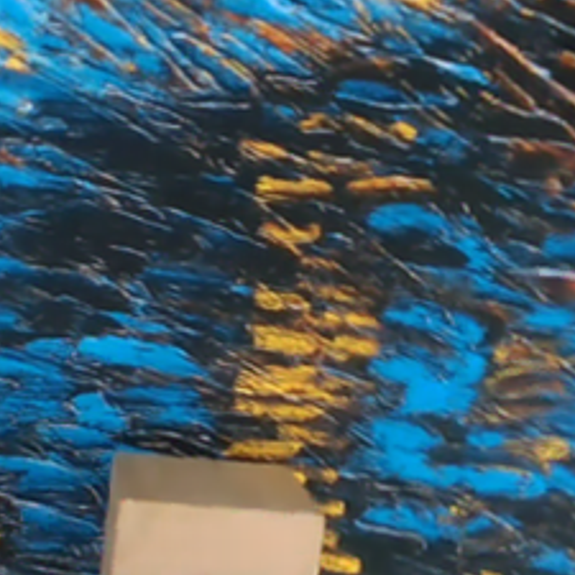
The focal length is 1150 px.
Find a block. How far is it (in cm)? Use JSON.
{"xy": [213, 522], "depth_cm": 31.7}
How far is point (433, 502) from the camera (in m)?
0.384
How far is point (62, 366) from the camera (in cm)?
37.0
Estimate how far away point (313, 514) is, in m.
0.321
